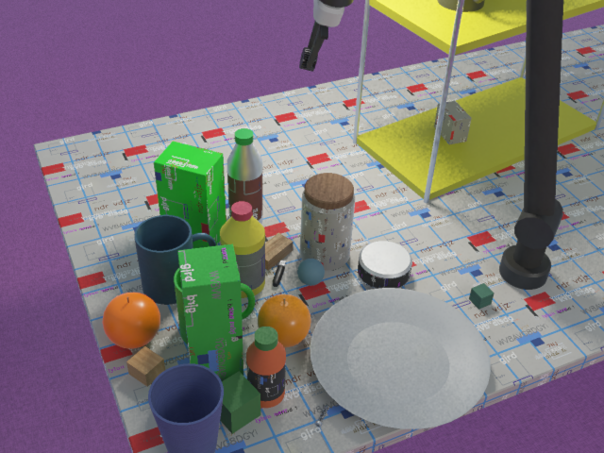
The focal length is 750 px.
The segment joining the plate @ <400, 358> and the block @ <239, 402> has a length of 0.253 m.
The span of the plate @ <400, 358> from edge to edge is 0.250 m.
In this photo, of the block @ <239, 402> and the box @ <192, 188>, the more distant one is the box.
